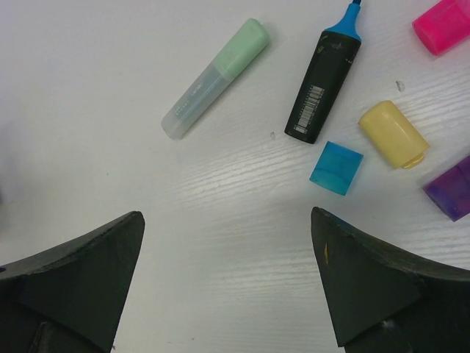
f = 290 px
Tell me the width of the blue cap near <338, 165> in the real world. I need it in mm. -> 25 mm.
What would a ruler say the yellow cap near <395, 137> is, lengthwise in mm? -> 45 mm.
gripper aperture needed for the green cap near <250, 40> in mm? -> 23 mm.
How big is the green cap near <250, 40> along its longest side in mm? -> 45 mm.
